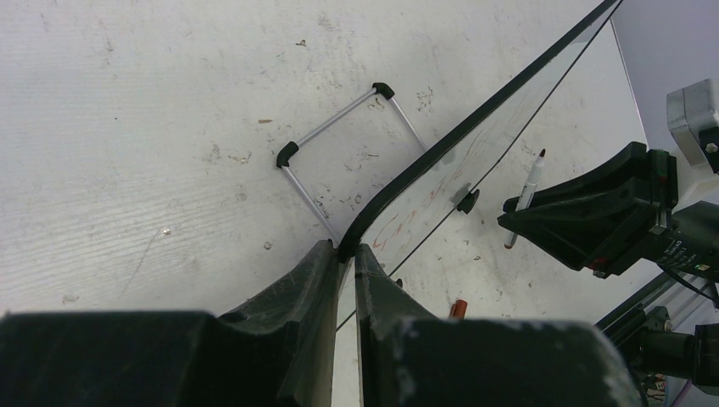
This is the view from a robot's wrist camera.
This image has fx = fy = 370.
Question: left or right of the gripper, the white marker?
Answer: right

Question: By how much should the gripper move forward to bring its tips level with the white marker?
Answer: 13.4 cm

